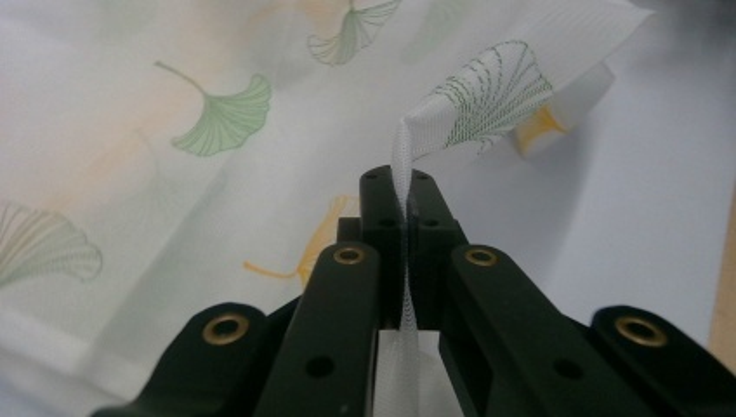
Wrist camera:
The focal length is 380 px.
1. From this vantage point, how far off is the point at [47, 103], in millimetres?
approximately 199 mm
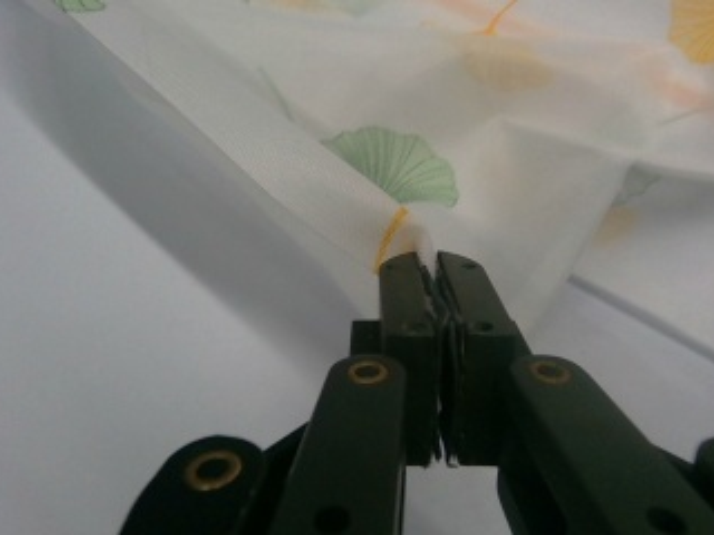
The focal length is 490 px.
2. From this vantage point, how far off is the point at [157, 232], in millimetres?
approximately 181 mm
